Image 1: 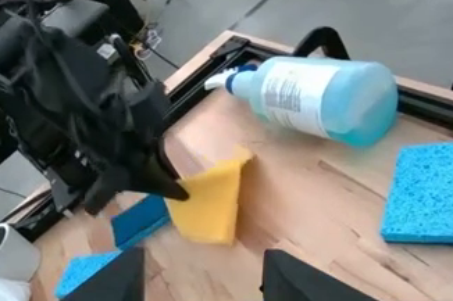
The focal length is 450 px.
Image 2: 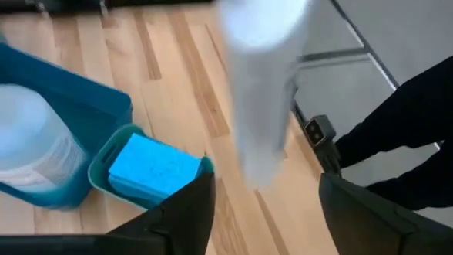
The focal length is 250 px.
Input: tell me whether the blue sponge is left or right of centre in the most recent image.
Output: left
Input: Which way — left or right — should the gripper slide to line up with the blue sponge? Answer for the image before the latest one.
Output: right
